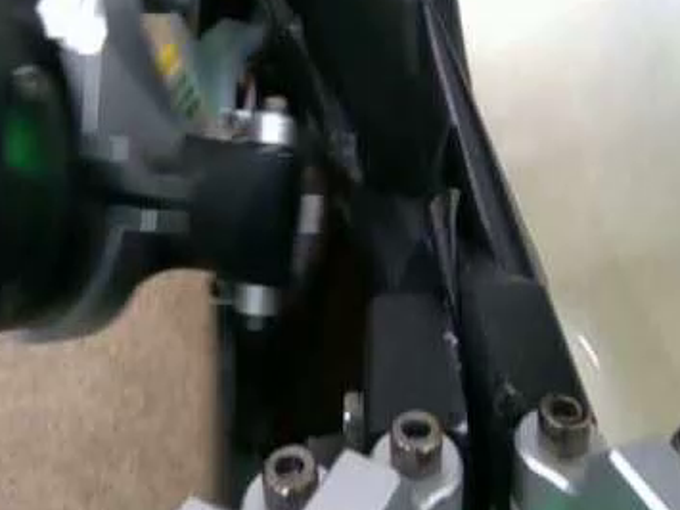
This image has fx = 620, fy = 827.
**Question:** Where along the depth axis is pixel (225, 39), counting from the camera, in centimetres? Use a full sentence.
**Answer:** From where the picture was taken, pixel (225, 39) is about 17.0 centimetres away.

**Question:** closer to camera: pixel (90, 71) or pixel (89, 509)? Use a full sentence.
**Answer:** In the depth comparison of pixel (90, 71) and pixel (89, 509), the closer one is pixel (90, 71).

**Question:** Find out if pixel (397, 234) is farther than 7 centimetres from the camera
**Answer:** Yes

**Question:** Which sits further from the lens, pixel (77, 457) or pixel (43, 48)? Use a full sentence.
**Answer:** Out of pixel (43, 48) and pixel (77, 457), the one further from the camera is pixel (77, 457).

